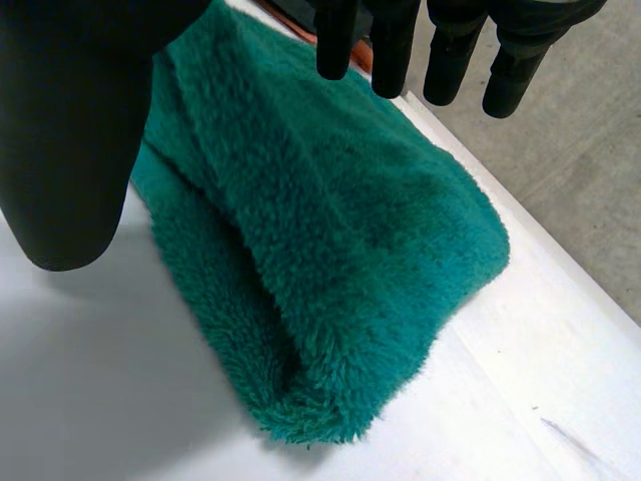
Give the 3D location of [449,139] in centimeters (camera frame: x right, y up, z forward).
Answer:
(22.7, 16.7, 67.6)

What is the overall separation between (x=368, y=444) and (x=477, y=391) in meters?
0.082

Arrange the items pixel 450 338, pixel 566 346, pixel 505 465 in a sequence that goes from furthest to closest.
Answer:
pixel 566 346
pixel 450 338
pixel 505 465

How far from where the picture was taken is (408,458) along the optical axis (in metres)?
0.127

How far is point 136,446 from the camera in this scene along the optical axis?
0.090 metres

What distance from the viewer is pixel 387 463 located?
0.395ft

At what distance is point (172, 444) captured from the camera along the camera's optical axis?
94mm

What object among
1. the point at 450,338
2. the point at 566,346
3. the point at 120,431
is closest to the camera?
the point at 120,431

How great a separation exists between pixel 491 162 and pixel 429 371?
64.5cm

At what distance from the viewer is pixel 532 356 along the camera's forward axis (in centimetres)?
24.4

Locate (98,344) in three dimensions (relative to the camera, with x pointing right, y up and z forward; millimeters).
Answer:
(-56, -27, 100)

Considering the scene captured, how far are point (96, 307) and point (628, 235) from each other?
714 mm

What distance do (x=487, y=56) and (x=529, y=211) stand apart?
0.982 feet

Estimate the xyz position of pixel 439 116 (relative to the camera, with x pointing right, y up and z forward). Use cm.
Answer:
(24.4, 24.1, 78.6)

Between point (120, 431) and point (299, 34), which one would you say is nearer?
point (120, 431)

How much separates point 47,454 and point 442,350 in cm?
15.6

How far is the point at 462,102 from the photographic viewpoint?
756 millimetres

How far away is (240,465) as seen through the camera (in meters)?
0.099

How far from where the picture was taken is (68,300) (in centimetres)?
10.3

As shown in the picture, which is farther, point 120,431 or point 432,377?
point 432,377

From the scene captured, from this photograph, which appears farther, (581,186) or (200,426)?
(581,186)

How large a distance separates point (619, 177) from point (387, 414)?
65.1cm

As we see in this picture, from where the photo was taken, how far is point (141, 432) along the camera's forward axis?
3.62 inches
